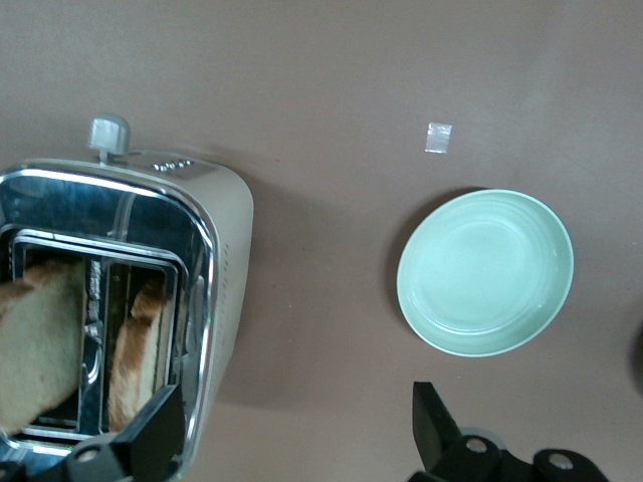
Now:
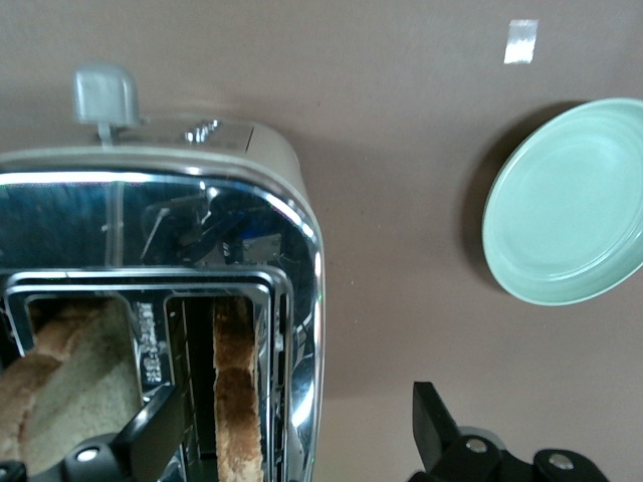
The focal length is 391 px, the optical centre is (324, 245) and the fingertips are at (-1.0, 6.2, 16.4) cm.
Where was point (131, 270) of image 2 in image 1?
[92, 239]
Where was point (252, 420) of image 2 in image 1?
[142, 344]
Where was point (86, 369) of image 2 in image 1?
[50, 300]
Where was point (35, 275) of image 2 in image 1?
[34, 232]
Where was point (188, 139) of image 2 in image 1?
[155, 168]
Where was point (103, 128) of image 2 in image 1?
[103, 153]
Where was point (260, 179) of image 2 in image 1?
[180, 196]
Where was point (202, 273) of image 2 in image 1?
[136, 250]
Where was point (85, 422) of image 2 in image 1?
[41, 336]
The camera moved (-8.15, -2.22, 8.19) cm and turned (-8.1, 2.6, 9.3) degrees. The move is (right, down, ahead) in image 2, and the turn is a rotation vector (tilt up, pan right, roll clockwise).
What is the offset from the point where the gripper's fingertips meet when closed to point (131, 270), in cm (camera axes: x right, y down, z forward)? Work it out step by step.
In image 1: (92, 239)
Lens distortion: small
Without the rotation = (92, 239) rotated by (8.1, -2.6, -9.3) degrees = (64, 223)
Disparity in x = 64 - 131 = -67 px
Pixels from centre = 64 - 324 = -260 px
Depth = (focal length · move right - pixels from centre · move ahead) / disparity = (391 · (-8.15) - (-260) · 8.19) / (-67) = (-3186.65 - (-2129.4)) / (-67) = -1057.25 / (-67) = 15.8 cm
Right of the camera = (x - centre x) · depth / focal length = (131 - 324) · 15.8 / 391 = -7.8 cm
Down from the camera = (y - centre y) · depth / focal length = (270 - 245) · 15.8 / 391 = 1.0 cm
From the fingertips = (right, down, depth) - fingertips = (-7.8, 1.0, 15.8) - (-1.0, 6.2, 16.4) = (-6.8, -5.2, -0.6) cm
Between the fingers? no
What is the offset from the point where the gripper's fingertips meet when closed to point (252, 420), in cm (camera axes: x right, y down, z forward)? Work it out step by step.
In image 1: (142, 344)
Lens distortion: small
Without the rotation = (142, 344) rotated by (8.1, -2.6, -9.3) degrees = (140, 317)
Disparity in x = 140 - 252 = -112 px
Pixels from centre = 140 - 324 = -184 px
Depth = (focal length · move right - pixels from centre · move ahead) / disparity = (391 · (-8.15) - (-184) · 8.19) / (-112) = (-3186.65 - (-1506.96)) / (-112) = -1679.69 / (-112) = 15.0 cm
Right of the camera = (x - centre x) · depth / focal length = (252 - 324) · 15.0 / 391 = -2.8 cm
Down from the camera = (y - centre y) · depth / focal length = (420 - 245) · 15.0 / 391 = 6.7 cm
From the fingertips = (right, down, depth) - fingertips = (-2.8, 6.7, 15.0) - (-1.0, 6.2, 16.4) = (-1.8, 0.5, -1.4) cm
Between the fingers? yes
